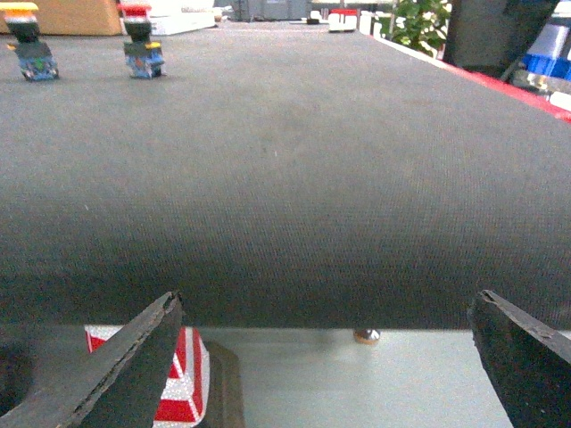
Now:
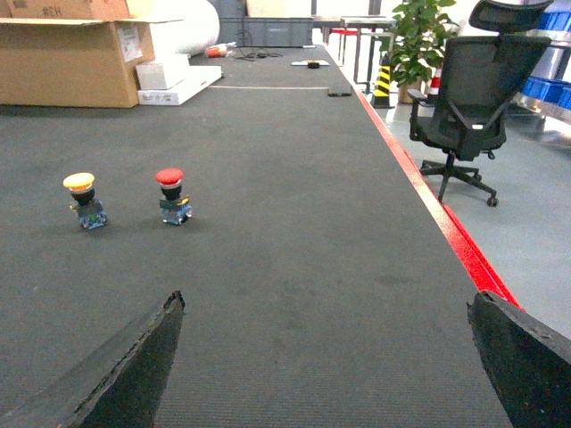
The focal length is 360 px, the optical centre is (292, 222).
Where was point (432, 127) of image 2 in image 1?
hidden
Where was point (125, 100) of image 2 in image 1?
[105, 26]
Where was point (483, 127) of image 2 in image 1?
hidden
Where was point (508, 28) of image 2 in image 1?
out of view
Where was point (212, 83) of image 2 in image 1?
[205, 27]
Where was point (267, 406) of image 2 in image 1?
[248, 177]
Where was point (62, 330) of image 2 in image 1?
out of view
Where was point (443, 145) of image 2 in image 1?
hidden
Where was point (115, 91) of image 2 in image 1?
[94, 15]
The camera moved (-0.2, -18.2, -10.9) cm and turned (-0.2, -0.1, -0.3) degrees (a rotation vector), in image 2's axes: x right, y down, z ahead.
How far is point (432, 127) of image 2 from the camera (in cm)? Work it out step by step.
In image 1: hidden, so can't triangulate
Depth by eye ≈ 212.5 cm
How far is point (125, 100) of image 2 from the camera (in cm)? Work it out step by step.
In image 1: (105, 26)
Lens distortion: small
Without the rotation = (105, 26) rotated by (0.2, 0.1, 0.3) degrees = (106, 24)
Disparity in y = 24 − 100 = -76 px
Pixels from centre = 24 − 222 = -198 px
Depth = (focal length × move down − pixels from centre × move ahead) ÷ disparity = (360 × (-18.2) − (-198) × (-10.9)) ÷ (-76) = (-6552 − 2158.2) ÷ (-76) = -8710.2 ÷ (-76) = 114.6 cm
